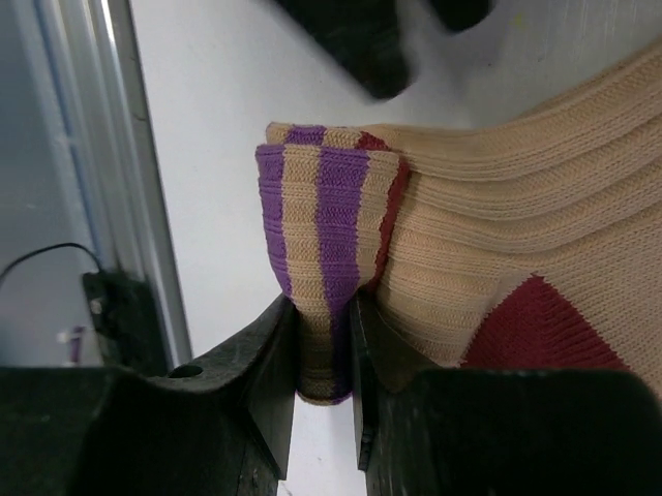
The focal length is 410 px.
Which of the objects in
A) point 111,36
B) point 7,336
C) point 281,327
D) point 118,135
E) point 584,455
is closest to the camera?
point 584,455

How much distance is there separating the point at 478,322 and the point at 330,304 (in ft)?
0.15

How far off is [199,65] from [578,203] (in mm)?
156

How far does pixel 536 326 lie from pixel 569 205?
0.04 m

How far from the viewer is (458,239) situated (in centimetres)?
11.9

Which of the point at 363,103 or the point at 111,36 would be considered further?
the point at 111,36

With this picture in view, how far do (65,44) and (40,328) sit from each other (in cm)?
27.5

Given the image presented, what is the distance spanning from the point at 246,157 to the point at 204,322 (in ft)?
0.34

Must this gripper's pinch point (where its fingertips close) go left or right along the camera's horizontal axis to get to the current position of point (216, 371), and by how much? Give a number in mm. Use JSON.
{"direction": "left", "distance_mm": 18}

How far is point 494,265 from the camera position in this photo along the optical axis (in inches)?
4.62

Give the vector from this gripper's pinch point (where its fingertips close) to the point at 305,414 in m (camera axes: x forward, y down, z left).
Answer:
(0.053, 0.066, 0.012)

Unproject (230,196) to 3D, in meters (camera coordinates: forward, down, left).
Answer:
(0.187, -0.023, 0.050)

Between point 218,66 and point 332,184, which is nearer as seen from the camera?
point 332,184

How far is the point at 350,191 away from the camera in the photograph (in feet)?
0.37

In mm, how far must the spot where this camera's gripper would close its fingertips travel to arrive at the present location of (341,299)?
27

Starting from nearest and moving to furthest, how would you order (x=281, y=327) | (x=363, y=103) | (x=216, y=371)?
1. (x=216, y=371)
2. (x=281, y=327)
3. (x=363, y=103)

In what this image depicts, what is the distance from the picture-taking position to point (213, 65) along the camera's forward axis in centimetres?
16.9

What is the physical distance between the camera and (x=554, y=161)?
102 mm

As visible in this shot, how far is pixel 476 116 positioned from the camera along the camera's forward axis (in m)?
0.12

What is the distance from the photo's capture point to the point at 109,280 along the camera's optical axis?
253 mm

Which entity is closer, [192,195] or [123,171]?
[192,195]

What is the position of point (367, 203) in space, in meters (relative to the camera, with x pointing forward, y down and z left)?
(0.116, -0.012, -0.008)

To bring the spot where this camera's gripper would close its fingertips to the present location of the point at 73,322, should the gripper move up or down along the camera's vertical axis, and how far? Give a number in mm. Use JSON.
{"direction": "down", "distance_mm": 44}

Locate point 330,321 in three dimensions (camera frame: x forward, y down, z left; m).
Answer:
(0.123, 0.023, 0.003)

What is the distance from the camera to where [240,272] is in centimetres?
19.8

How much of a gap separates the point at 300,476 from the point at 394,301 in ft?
0.48

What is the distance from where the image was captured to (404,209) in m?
0.12
